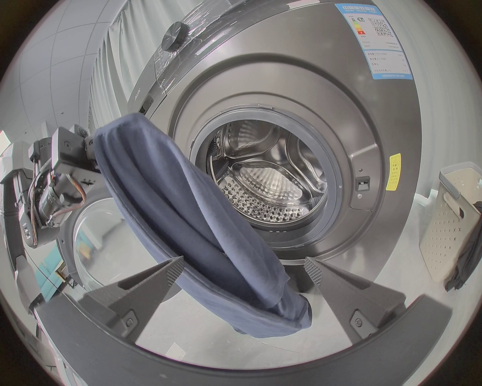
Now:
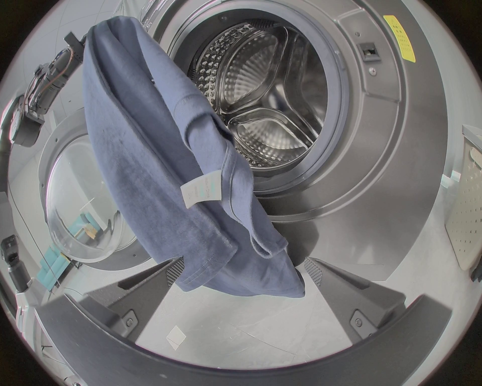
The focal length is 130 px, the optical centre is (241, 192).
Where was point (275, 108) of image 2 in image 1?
[276, 158]
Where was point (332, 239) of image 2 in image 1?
hidden
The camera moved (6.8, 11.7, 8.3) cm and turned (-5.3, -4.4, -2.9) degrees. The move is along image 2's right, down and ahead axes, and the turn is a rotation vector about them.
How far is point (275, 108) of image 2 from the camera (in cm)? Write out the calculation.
Match in image 1: (276, 158)
Lens distortion: too large to triangulate
Depth by eye: about 38.0 cm
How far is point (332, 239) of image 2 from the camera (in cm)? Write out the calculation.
Match in image 1: hidden, so can't triangulate
Depth by eye: about 20.5 cm
